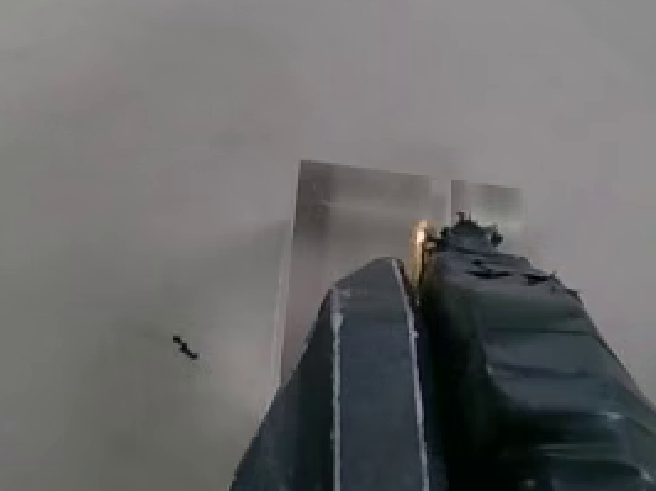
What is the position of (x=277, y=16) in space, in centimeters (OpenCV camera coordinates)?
(-0.7, -3.3, 13.7)

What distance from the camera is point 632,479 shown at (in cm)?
6.2

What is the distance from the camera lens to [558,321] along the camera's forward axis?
76mm

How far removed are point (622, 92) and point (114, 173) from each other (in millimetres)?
75

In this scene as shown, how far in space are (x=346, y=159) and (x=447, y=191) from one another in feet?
0.047

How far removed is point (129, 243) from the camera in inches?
4.65

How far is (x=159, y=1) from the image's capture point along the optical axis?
0.135 m

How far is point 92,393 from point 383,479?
5.5 centimetres

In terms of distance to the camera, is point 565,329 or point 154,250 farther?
point 154,250

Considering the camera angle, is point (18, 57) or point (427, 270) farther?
point (18, 57)

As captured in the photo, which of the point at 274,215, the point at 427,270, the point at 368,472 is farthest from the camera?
the point at 274,215

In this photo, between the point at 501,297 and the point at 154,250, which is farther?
the point at 154,250

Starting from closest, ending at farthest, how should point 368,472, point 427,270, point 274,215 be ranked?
1. point 368,472
2. point 427,270
3. point 274,215

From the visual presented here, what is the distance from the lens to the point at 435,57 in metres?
0.140

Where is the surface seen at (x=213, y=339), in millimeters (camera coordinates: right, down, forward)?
(-13, 11, 115)

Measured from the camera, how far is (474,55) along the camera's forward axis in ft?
0.464

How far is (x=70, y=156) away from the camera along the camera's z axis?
0.399ft

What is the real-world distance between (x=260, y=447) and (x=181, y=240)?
0.055 m

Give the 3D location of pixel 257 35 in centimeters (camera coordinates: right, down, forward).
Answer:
(-1.0, -3.0, 13.5)

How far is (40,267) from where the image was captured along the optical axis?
0.115 meters

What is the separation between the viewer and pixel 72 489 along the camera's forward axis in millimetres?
104

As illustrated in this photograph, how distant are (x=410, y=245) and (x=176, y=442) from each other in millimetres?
39
